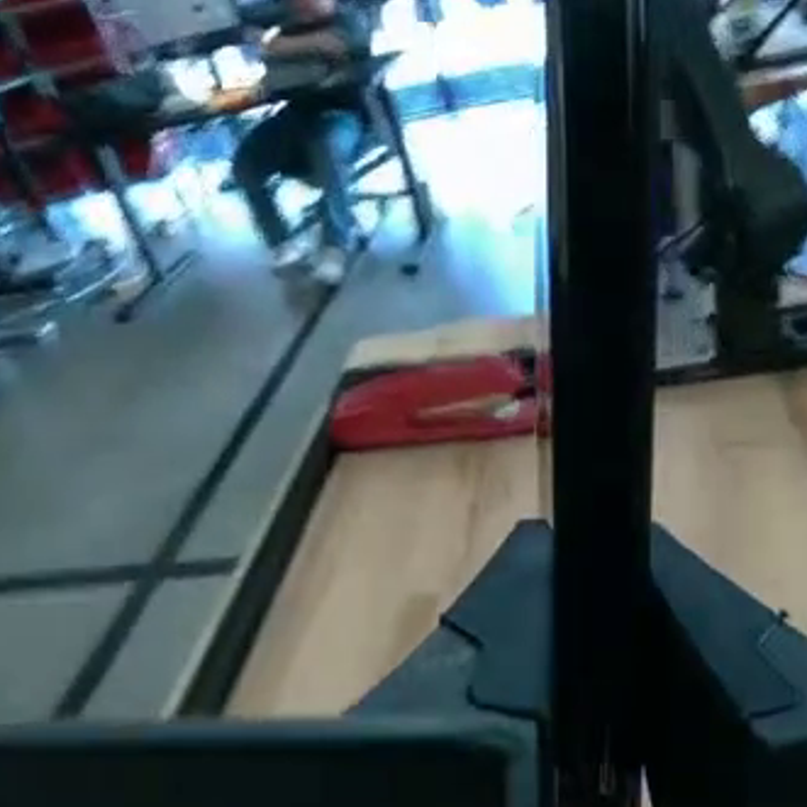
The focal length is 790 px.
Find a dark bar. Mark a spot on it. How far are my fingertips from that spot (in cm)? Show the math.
Where the fingertips would meet: at (593, 568), depth ≈ 11.0 cm
Dark bar: at (603, 93), depth ≈ 7.4 cm
Ahead = object depth − fingertip depth = 7.4 − 11.0 = -3.6 cm
Right of the fingertips ≈ -0.2 cm
Down from the fingertips ≈ -5.1 cm
Distance = √(ahead² + right² + down²) = √((-3.6)² + (-0.2)² + (-5.1)²) = 6.2 cm
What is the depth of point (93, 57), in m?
3.237
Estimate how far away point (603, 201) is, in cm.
7.6
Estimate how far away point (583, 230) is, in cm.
7.7
